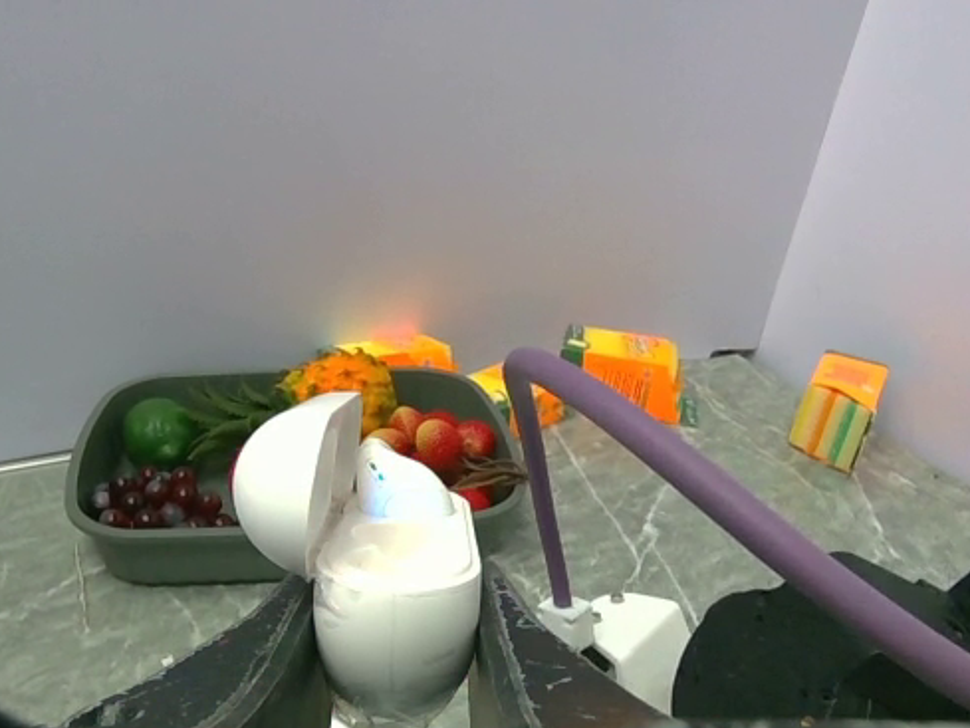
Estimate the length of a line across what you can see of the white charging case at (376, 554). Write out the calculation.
Actual size: about 4.7 cm
Opposite edges: (293, 407), (453, 688)
Size in pixels = sqrt((453 - 293)^2 + (688 - 407)^2) = 323 px
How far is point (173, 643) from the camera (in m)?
0.534
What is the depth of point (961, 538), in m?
0.704
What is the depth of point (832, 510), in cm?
73.0
